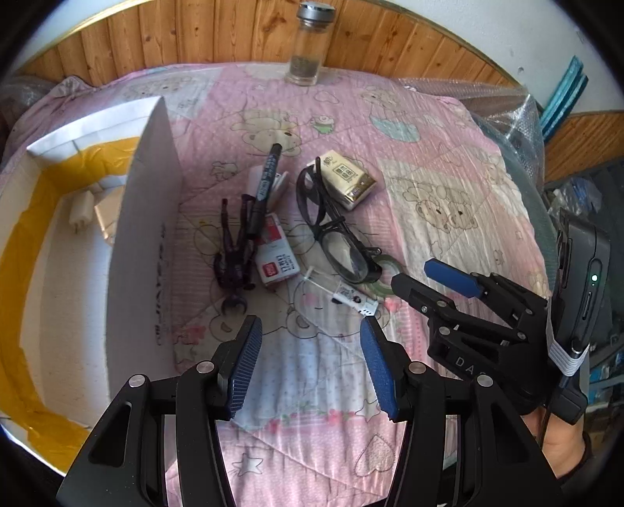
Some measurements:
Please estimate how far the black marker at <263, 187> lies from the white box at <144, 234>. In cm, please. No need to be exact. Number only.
13

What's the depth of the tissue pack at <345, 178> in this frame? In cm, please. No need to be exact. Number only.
27

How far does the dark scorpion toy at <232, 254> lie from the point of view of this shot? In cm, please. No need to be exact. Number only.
22

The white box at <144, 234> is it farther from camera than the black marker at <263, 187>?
No

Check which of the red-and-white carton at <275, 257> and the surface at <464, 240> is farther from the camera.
surface at <464, 240>

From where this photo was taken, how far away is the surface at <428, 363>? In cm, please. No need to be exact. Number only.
23

